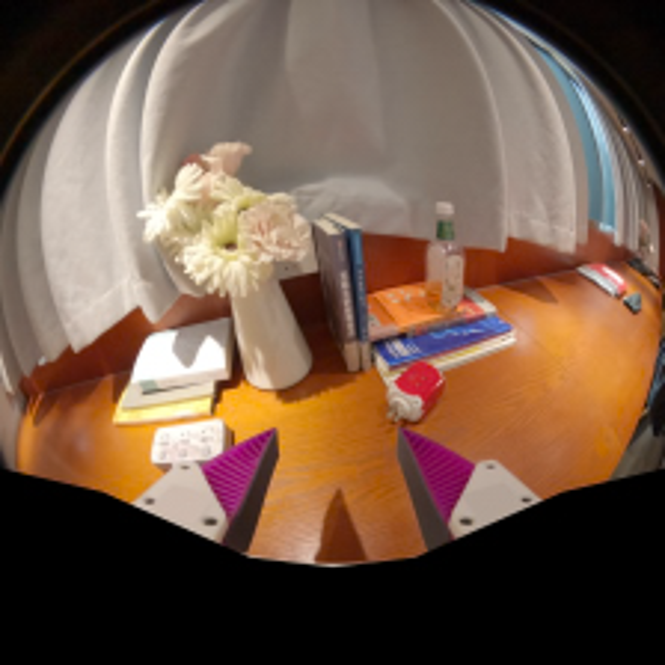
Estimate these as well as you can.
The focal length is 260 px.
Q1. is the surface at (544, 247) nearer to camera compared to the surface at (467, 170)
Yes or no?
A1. no

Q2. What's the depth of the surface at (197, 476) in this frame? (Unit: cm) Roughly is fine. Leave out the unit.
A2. 9

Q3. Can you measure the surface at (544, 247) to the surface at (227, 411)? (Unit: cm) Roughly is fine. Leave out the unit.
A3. 99

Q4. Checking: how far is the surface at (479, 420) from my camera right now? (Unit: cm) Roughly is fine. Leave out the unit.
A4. 32

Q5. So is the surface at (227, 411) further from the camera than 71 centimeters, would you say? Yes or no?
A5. no

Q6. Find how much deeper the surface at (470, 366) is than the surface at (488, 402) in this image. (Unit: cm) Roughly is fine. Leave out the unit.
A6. 7

